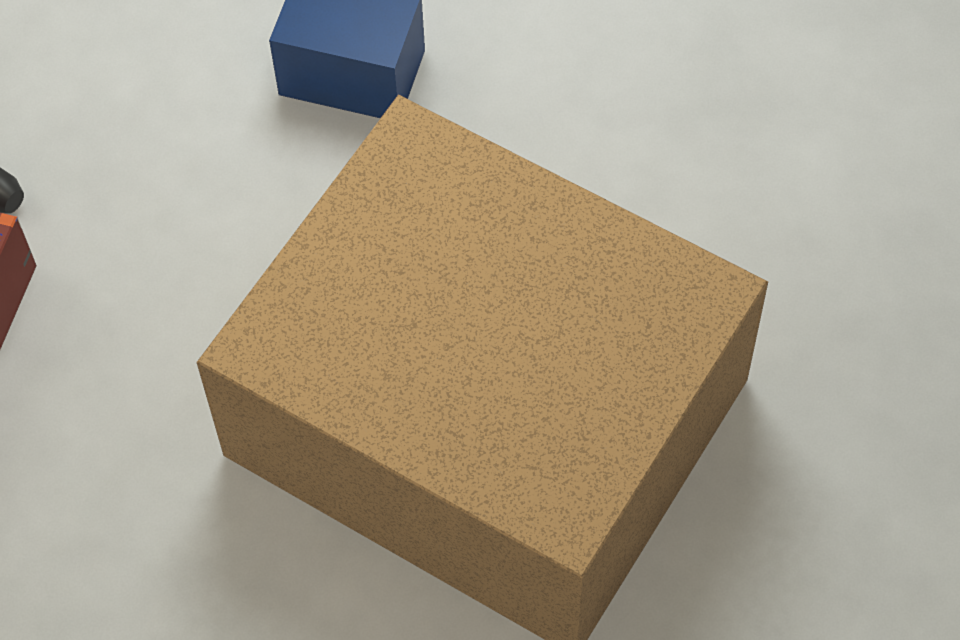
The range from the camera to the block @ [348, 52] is 94.9 centimetres.
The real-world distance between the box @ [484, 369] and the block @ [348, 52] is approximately 19.8 centimetres.
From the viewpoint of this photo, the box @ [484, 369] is 82.2 centimetres away.
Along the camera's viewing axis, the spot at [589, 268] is 84.3 centimetres out.
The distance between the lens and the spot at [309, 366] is 82.4 centimetres.
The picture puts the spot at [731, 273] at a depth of 84.1 centimetres.
